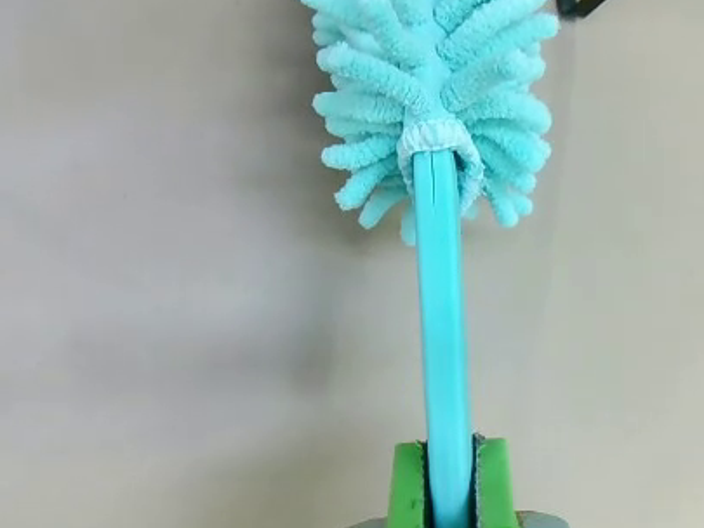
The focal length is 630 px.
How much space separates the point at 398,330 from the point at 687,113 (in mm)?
198

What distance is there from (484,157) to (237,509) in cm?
15.7

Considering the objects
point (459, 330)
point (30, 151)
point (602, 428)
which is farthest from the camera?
point (602, 428)

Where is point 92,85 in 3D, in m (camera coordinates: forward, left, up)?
(0.230, 0.103, 0.071)

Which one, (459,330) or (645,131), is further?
(645,131)

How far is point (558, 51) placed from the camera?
280 mm

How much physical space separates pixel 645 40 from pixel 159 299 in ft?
0.887

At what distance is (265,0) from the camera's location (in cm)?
25.0

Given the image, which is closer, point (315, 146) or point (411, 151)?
point (411, 151)

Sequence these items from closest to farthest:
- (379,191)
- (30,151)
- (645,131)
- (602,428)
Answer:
(379,191) < (30,151) < (602,428) < (645,131)

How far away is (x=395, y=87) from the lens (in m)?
0.143

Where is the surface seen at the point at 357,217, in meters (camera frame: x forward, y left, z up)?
(0.247, -0.002, 0.018)

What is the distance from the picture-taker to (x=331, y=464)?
0.233 metres

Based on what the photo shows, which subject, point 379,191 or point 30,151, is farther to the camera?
point 30,151

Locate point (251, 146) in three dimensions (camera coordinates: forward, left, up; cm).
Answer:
(24.1, 3.9, 4.6)

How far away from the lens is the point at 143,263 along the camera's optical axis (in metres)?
0.227

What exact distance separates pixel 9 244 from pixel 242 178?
9.4 cm

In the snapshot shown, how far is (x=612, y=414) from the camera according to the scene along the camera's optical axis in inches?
10.38

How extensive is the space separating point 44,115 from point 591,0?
246mm

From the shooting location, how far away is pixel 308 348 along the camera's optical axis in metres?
0.237

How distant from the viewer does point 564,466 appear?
255 millimetres

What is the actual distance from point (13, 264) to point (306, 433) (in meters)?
0.129

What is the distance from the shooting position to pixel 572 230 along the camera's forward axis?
269 millimetres
